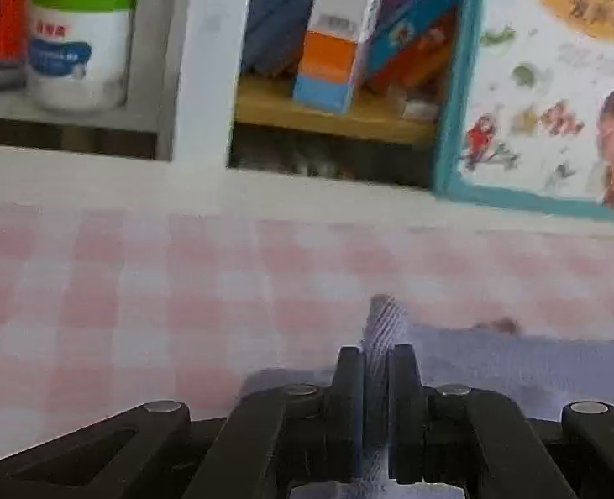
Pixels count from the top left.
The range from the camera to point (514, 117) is 44.9cm.
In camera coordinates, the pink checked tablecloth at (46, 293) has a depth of 28.6cm.
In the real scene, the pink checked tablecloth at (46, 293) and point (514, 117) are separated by 34.8cm, point to point.
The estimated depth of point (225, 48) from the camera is 39.8cm.
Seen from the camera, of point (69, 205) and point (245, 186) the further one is point (245, 186).
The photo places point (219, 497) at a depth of 7.1cm.
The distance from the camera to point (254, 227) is 37.7cm.
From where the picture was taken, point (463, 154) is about 44.9cm away.
